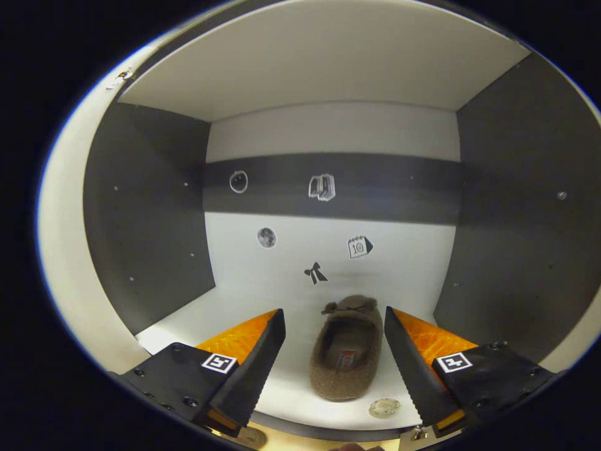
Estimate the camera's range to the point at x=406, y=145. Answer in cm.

26.4

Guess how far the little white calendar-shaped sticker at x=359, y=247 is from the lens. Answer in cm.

31.8

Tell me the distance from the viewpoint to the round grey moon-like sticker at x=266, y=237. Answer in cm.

37.0

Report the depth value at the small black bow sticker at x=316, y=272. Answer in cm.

35.1

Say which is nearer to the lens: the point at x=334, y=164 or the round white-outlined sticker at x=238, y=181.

point at x=334, y=164

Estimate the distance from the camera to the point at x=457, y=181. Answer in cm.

24.5

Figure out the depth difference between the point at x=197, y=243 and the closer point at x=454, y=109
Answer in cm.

18.6

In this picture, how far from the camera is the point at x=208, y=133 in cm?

37.0

